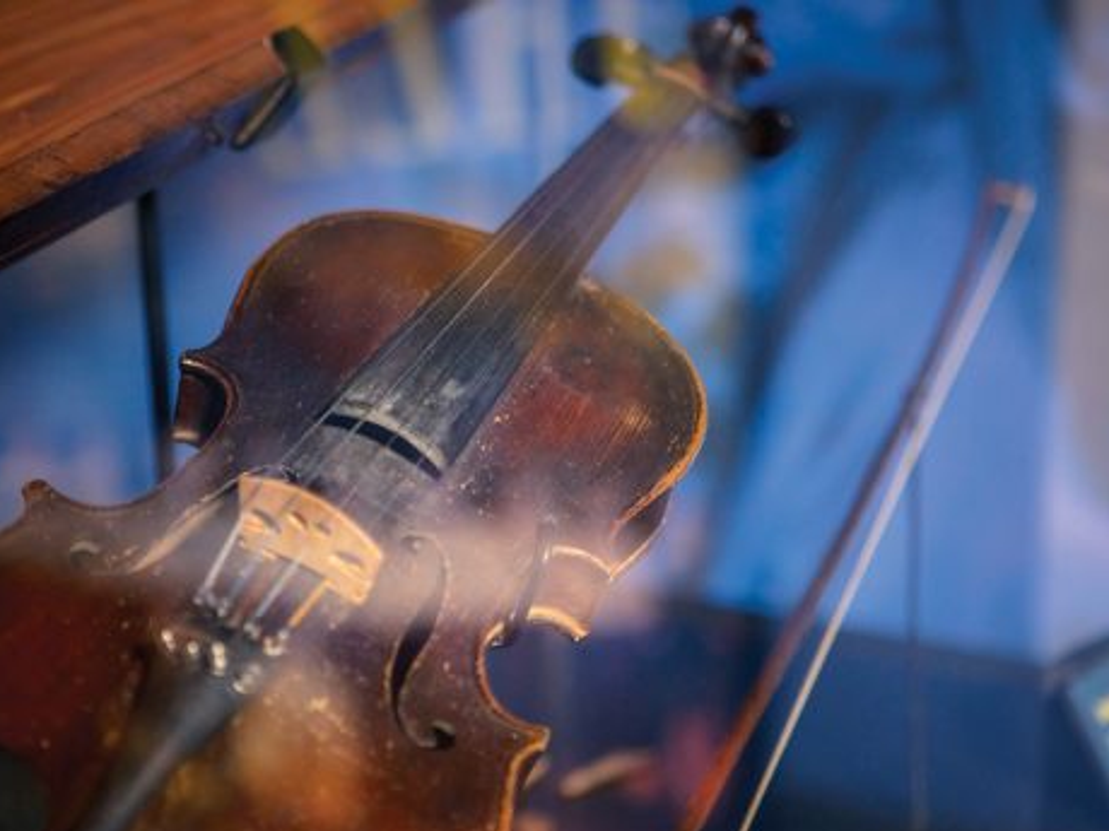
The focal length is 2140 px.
A grasp on the violin bridge requires a jaw opening of about 4 centimeters.
Measured across, the violin neck @ 495,307 comes to 3 centimeters.
The violin lies at roughly 63 centimeters from the camera.
The estimated depth of the violin neck @ 495,307 from the camera is 75 centimeters.
In camera coordinates, the violin bridge has a depth of 63 centimeters.
